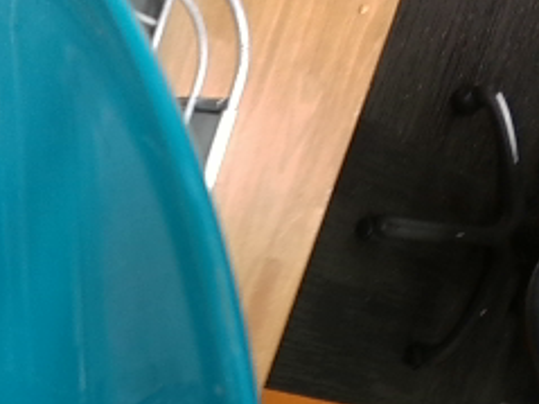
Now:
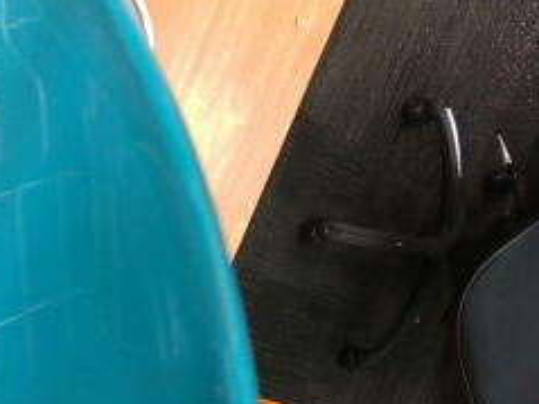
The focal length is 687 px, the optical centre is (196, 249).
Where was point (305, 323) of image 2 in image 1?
[368, 322]
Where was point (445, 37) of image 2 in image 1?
[489, 23]
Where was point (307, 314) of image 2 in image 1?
[370, 313]
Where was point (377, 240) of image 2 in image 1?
[436, 232]
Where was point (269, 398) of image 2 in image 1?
[335, 400]
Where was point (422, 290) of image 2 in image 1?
[487, 280]
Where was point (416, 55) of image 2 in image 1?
[461, 43]
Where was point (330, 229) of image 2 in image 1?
[387, 225]
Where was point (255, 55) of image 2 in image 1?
[323, 44]
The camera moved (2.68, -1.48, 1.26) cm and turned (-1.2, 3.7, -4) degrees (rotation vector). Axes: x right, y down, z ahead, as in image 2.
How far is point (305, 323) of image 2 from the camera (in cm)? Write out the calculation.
In image 1: (368, 322)
Lens distortion: small
Corrected for the turn = (368, 322) rotated by (1.2, -3.7, 4) degrees = (316, 317)
Disparity in x = 316 − 305 = 11 px
Pixels from centre = 316 − 196 = 120 px
Depth = (focal length × move right − pixels from centre × move ahead) / disparity = (687 × 2.68 − 120 × 1.26) / 11 = (1841.16 − 151.2) / 11 = 1689.96 / 11 = 153.6 cm
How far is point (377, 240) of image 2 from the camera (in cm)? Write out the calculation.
In image 1: (436, 232)
Lens distortion: small
Corrected for the turn = (436, 232) rotated by (1.2, -3.7, 4) degrees = (388, 233)
Disparity in x = 388 − 377 = 11 px
Pixels from centre = 388 − 196 = 192 px
Depth = (focal length × move right − pixels from centre × move ahead) / disparity = (687 × 2.68 − 192 × 1.26) / 11 = (1841.16 − 241.92) / 11 = 1599.24 / 11 = 145.4 cm
